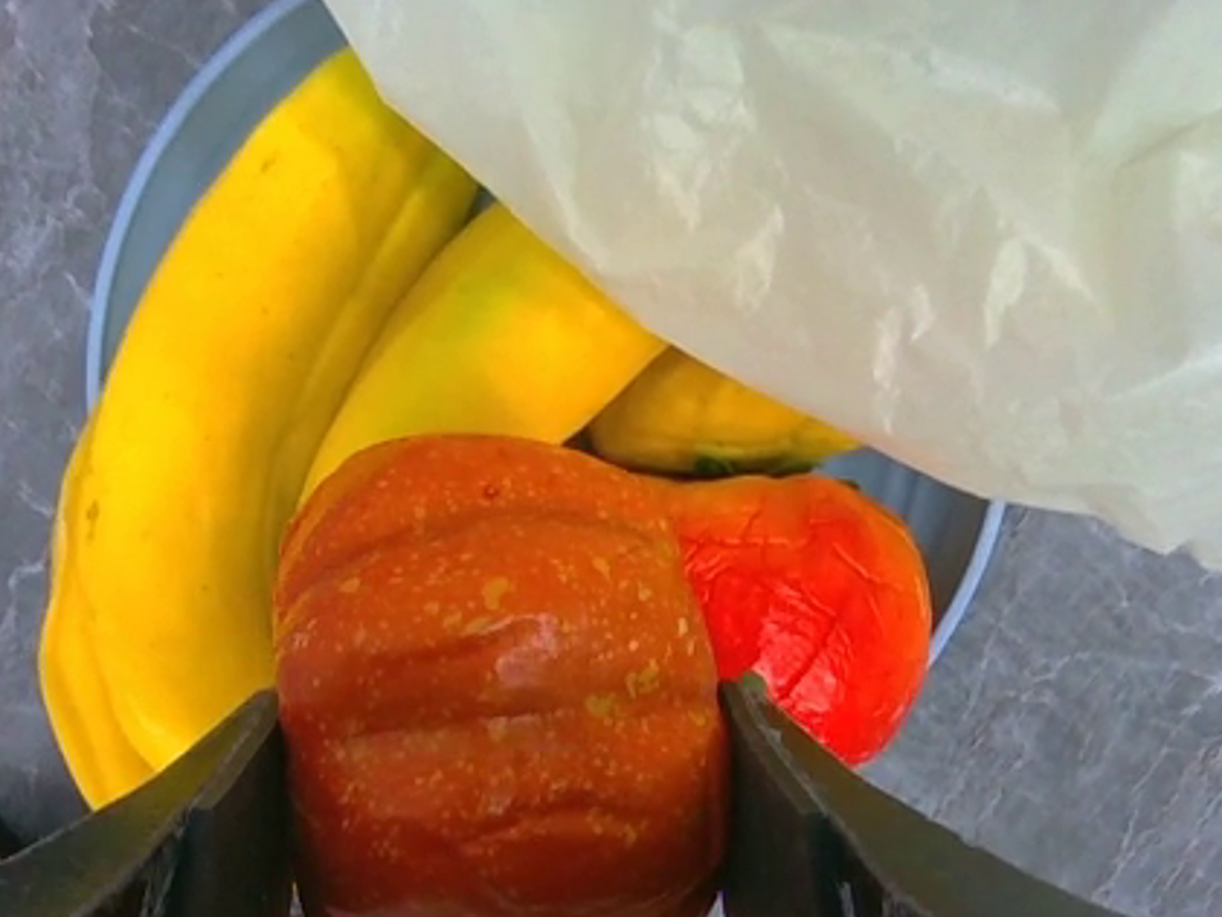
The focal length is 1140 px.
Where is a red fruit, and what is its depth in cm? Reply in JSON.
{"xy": [817, 610], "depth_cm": 18.9}
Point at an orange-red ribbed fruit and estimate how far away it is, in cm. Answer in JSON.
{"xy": [497, 831], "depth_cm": 11.8}
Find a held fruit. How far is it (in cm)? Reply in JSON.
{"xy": [503, 770], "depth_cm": 12.0}
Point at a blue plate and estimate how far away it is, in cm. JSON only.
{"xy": [169, 155], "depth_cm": 24.2}
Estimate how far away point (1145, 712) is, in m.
0.260
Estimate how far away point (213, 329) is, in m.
0.203
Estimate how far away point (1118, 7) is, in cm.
13.1
